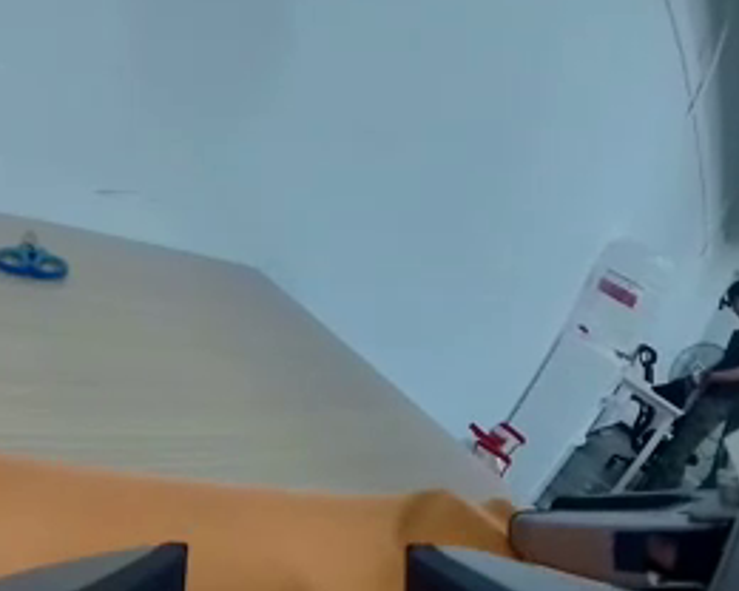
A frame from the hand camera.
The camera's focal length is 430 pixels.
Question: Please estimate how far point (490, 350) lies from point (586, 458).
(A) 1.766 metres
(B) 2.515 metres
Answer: B

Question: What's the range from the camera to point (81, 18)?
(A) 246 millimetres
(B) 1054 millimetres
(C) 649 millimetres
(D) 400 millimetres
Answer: D

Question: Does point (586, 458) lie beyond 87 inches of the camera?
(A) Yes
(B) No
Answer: A

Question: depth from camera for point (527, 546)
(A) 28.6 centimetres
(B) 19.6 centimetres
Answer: B

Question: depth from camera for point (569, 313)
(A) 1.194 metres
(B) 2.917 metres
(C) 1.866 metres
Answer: C

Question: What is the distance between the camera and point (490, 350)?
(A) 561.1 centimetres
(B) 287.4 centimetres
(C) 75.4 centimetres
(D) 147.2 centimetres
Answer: D

